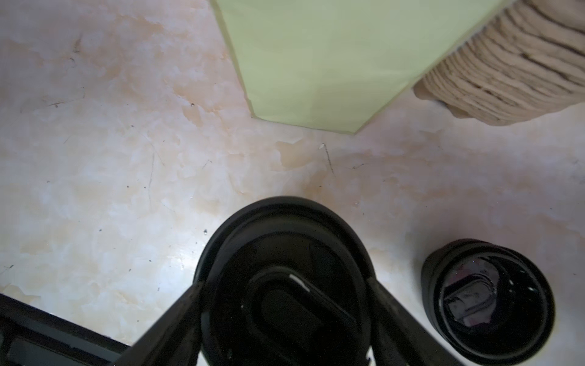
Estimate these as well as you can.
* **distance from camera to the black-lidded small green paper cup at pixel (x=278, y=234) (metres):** 0.092
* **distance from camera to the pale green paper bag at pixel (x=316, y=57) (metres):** 0.100
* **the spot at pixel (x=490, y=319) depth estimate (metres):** 0.181
